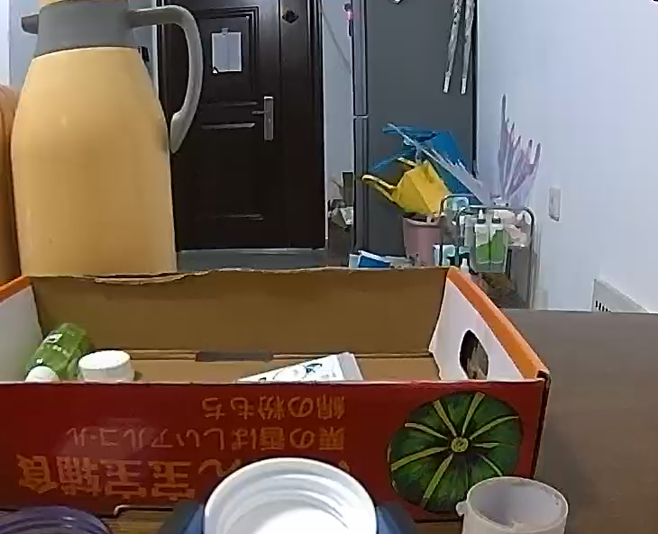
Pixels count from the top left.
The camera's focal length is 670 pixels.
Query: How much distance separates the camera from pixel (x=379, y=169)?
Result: 293.7 cm
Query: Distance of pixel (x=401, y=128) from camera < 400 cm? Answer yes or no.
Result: Yes
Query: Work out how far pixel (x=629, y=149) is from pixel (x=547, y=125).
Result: 60.2 cm
